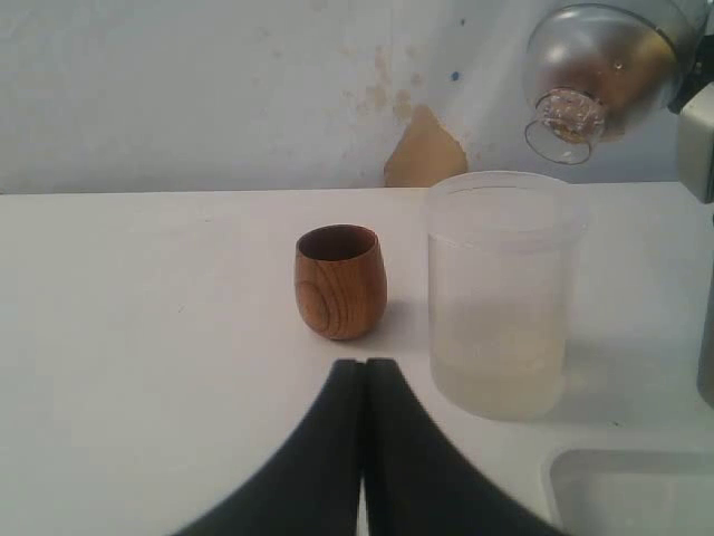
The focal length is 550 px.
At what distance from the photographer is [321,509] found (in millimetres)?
64

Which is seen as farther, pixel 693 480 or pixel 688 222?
pixel 688 222

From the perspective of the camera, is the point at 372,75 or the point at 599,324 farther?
the point at 372,75

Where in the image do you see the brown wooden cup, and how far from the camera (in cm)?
(340,280), 40.2 cm

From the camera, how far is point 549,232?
0.973 ft

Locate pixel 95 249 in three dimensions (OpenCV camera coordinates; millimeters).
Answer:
(-282, 7, 602)

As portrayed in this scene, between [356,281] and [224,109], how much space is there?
1.281ft

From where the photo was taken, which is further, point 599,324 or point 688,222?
point 688,222

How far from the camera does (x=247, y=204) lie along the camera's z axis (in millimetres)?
695

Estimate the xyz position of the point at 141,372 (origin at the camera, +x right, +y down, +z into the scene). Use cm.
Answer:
(-16.5, 10.0, 42.7)

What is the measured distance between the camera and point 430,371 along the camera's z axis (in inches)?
16.03

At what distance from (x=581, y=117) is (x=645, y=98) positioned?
33 millimetres

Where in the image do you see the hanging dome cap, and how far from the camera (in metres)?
(597, 61), 0.261 metres

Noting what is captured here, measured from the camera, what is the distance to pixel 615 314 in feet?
1.478

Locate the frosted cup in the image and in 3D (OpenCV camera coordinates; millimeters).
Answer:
(502, 296), at (85, 31, 318)

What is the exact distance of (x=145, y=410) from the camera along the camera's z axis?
394mm

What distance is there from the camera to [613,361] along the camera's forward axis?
406mm

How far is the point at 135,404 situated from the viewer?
15.71 inches

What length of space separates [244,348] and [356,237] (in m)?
0.127

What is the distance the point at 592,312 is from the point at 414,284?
5.96 inches
